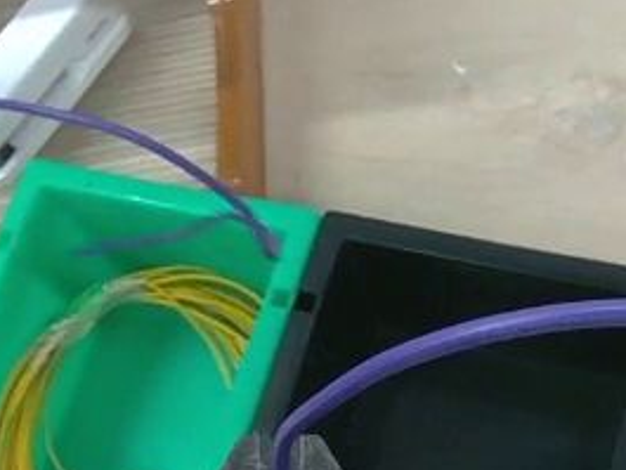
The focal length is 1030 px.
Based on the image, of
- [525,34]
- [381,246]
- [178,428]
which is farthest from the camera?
[525,34]

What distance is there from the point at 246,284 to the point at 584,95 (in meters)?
0.166

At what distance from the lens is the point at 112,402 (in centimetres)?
42.6

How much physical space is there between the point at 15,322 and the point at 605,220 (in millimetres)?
236

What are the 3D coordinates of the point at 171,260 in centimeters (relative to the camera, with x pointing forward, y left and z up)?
(41.5, 5.7, -1.1)

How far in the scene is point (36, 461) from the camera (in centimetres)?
39.4

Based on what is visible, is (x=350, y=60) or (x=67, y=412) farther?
(x=350, y=60)

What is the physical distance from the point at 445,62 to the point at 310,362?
18.8cm

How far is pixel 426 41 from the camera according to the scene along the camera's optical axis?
18.91 inches

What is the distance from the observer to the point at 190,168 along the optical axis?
0.428 metres

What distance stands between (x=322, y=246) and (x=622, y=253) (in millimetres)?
133

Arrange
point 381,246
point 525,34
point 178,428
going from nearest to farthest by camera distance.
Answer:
point 381,246 < point 178,428 < point 525,34

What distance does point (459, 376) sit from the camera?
0.398 metres

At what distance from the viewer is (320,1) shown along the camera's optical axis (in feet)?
1.658

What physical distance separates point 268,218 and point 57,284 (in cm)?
9.8

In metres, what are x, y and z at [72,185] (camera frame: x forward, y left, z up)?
(0.385, 0.090, 0.018)

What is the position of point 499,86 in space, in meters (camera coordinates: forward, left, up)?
(0.460, -0.081, 0.064)

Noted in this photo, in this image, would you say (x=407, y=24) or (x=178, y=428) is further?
(x=407, y=24)

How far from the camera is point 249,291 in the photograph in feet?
1.365

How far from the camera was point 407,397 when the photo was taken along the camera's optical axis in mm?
400

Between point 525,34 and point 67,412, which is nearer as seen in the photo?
point 67,412

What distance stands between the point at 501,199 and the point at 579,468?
0.119 metres

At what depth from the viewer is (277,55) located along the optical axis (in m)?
0.495
